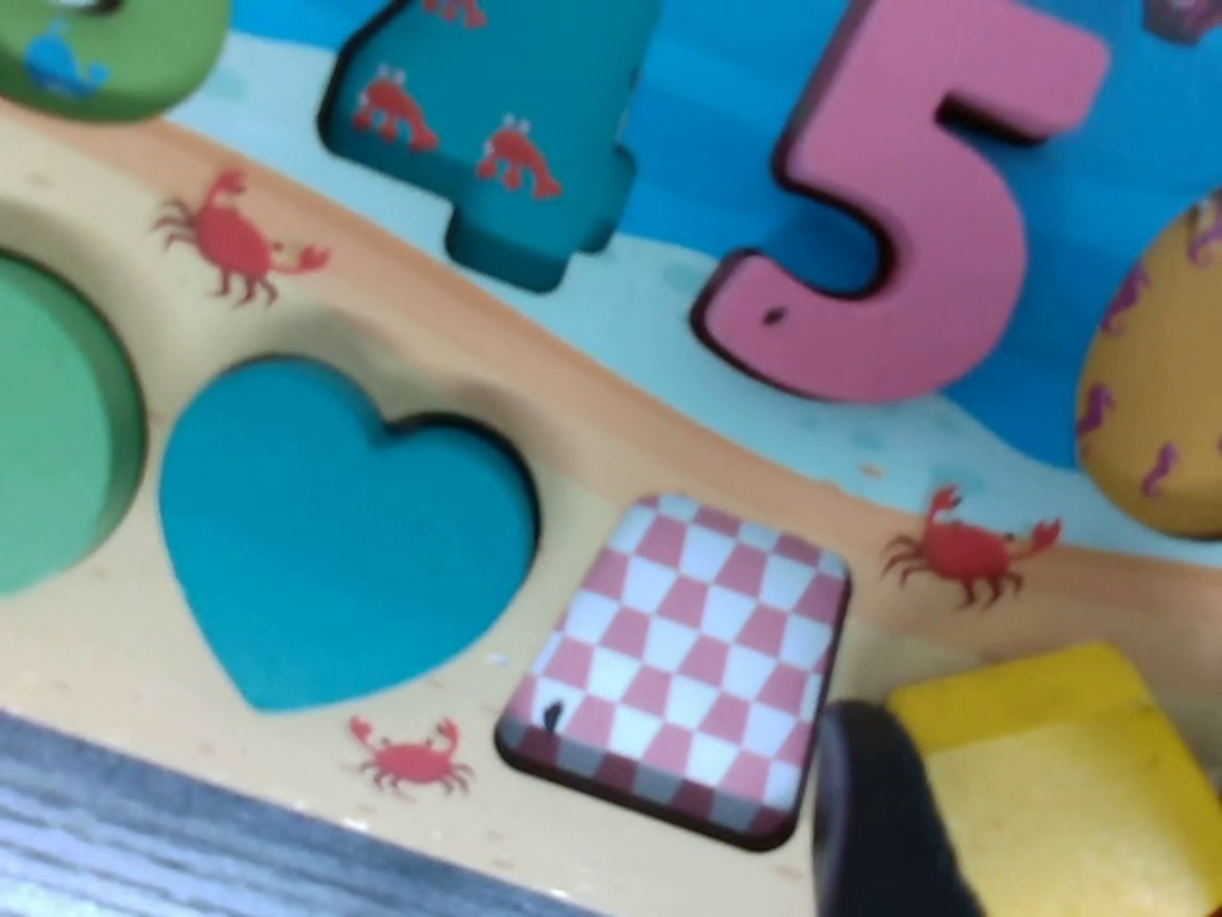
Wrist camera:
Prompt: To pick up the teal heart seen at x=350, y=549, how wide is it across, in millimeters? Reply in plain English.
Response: In reality, the teal heart seen at x=350, y=549 is 33 millimeters wide.

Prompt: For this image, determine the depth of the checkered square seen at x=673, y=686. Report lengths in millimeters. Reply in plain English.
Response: Relative to the camera, the checkered square seen at x=673, y=686 sits at a depth of 122 millimeters.

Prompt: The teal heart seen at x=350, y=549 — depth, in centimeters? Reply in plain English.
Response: The teal heart seen at x=350, y=549 is at a depth of 10.9 centimeters.

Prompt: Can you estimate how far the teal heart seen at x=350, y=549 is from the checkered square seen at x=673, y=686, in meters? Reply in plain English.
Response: The vector from the checkered square seen at x=673, y=686 to the teal heart seen at x=350, y=549 has a length of 0.037 meters.

